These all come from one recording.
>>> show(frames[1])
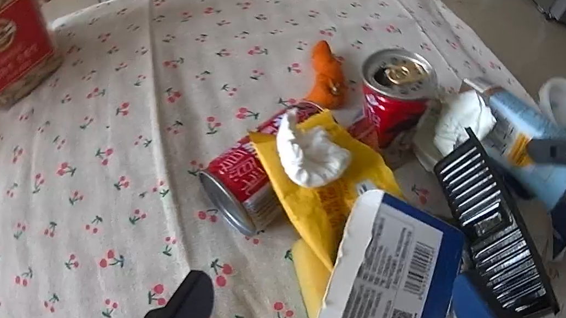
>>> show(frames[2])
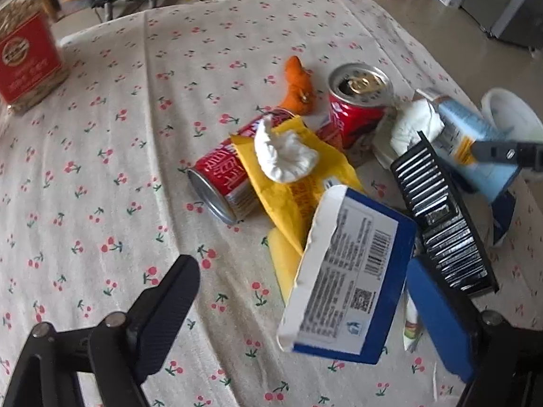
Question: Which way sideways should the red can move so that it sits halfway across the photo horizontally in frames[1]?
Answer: Left

